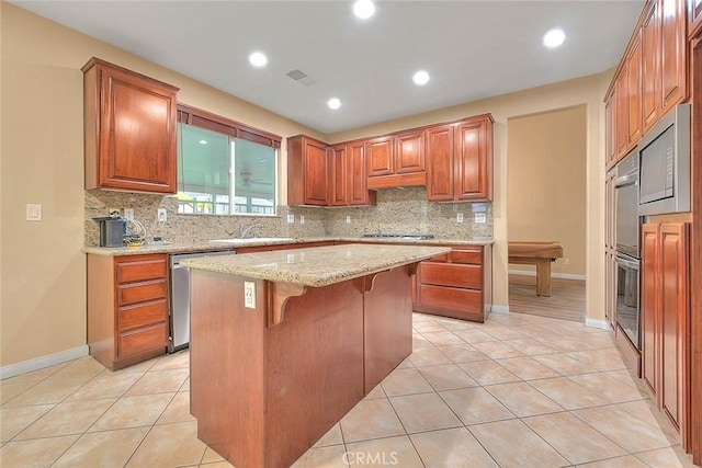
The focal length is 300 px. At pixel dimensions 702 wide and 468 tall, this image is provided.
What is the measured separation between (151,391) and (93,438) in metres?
0.44

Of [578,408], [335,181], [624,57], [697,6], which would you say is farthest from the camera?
[335,181]

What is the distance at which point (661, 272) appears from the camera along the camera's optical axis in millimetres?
1585

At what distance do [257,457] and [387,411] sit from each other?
2.59ft

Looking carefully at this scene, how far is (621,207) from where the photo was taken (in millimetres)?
2361

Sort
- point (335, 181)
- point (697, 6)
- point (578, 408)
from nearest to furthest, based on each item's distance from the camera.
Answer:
point (697, 6), point (578, 408), point (335, 181)

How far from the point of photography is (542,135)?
6.07 meters

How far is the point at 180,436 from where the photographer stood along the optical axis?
1.52 meters

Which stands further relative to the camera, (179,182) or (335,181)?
(335,181)

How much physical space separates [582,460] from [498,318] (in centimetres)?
223

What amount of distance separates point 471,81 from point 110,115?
136 inches

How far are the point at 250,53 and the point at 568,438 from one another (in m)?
3.58

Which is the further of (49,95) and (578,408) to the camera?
(49,95)

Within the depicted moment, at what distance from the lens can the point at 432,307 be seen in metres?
3.58

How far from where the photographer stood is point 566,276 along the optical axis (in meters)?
5.86

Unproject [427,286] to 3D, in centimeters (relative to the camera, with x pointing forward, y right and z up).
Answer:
(361, 92, -63)

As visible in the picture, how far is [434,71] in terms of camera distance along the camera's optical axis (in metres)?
3.09

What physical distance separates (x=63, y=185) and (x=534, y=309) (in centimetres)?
500

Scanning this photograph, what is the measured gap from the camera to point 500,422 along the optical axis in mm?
1627

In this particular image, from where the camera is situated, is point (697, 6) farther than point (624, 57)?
No

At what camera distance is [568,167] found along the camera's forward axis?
582 cm

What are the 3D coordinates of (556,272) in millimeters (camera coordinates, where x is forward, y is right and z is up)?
(6008, 4120, -769)

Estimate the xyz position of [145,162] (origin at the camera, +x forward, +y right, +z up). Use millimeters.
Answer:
(2586, -1773, 615)
